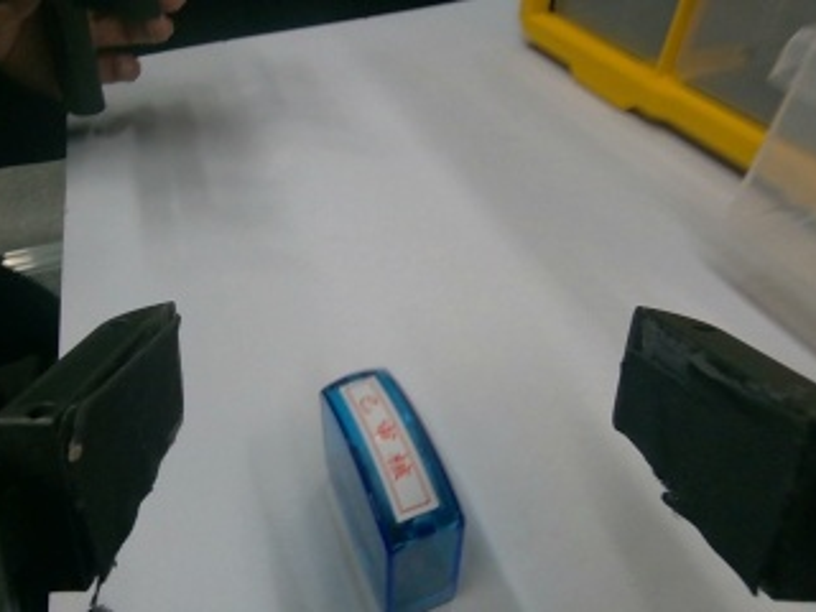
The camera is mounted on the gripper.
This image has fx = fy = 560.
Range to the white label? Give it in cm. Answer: 12.6
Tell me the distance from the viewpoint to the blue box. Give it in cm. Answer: 12.1
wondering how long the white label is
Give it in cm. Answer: 3.6
